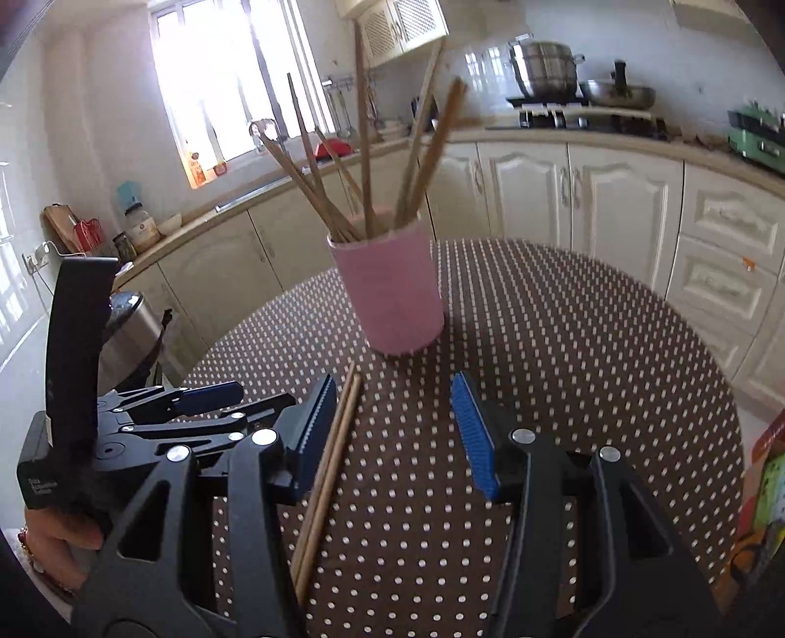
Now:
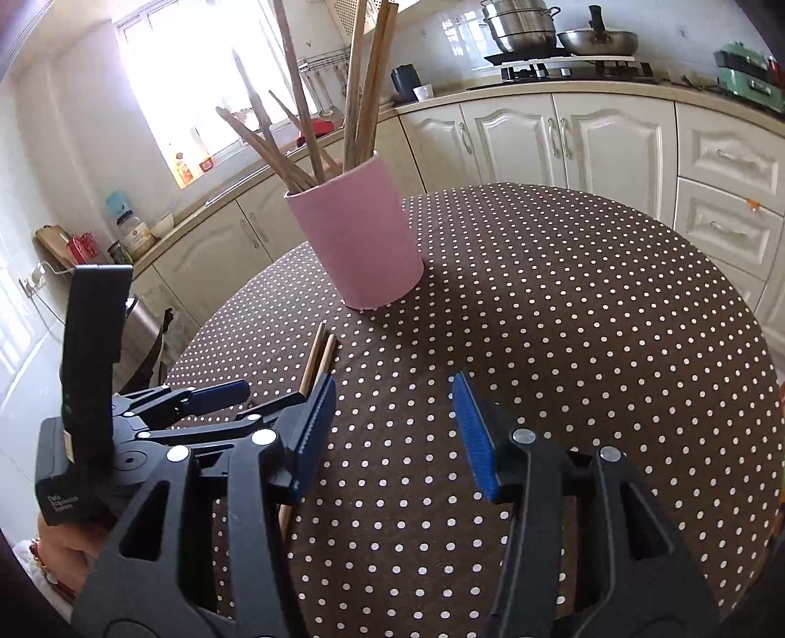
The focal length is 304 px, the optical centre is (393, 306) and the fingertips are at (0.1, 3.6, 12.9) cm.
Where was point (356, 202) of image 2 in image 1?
[398, 264]
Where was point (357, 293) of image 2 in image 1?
[385, 340]
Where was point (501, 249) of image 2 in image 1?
[515, 310]
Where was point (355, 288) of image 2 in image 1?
[383, 335]
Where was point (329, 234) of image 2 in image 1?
[367, 285]
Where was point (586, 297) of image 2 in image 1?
[585, 363]
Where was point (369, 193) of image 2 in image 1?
[410, 257]
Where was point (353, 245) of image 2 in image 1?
[389, 299]
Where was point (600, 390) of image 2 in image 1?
[590, 442]
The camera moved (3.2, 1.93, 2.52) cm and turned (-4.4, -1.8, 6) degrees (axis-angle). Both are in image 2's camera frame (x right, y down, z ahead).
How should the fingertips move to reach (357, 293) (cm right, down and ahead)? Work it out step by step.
Same point in image 1: (385, 340)
Lens distortion: small
Without the rotation = (385, 340) rotated by (4.4, 1.8, -6) degrees = (397, 317)
Shift in x = 397 - 357 = 40 px
Pixels from centre = 397 - 393 = 4 px
Depth = (focal length * move right - pixels from centre * move ahead) / shift = (304 * 3.2 - 4 * 2.52) / 40 = (972.8 - 10.08) / 40 = 962.72 / 40 = 24.1 cm
Right of the camera = (x - centre x) * depth / focal length = (357 - 393) * 24.1 / 304 = -2.9 cm
Down from the camera = (y - centre y) * depth / focal length = (293 - 306) * 24.1 / 304 = -1.0 cm
Offset = (right, down, depth) - fingertips = (-2.9, -1.0, 24.1) - (0.1, 3.6, 12.9) = (-3.0, -4.6, 11.2) cm
Between the fingers? no
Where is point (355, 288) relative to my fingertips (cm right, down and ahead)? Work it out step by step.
Same point in image 1: (383, 335)
Lens distortion: small
Without the rotation = (383, 335) rotated by (4.4, 1.8, -6) degrees = (394, 312)
Shift in x = 394 - 355 = 39 px
Pixels from centre = 394 - 393 = 1 px
Depth = (focal length * move right - pixels from centre * move ahead) / shift = (304 * 3.2 - 1 * 2.52) / 39 = (972.8 - 2.52) / 39 = 970.28 / 39 = 24.9 cm
Right of the camera = (x - centre x) * depth / focal length = (355 - 393) * 24.9 / 304 = -3.1 cm
Down from the camera = (y - centre y) * depth / focal length = (288 - 306) * 24.9 / 304 = -1.5 cm
Offset = (right, down, depth) - fingertips = (-3.1, -1.5, 24.9) - (0.1, 3.6, 12.9) = (-3.2, -5.1, 12.0) cm
Between the fingers? no
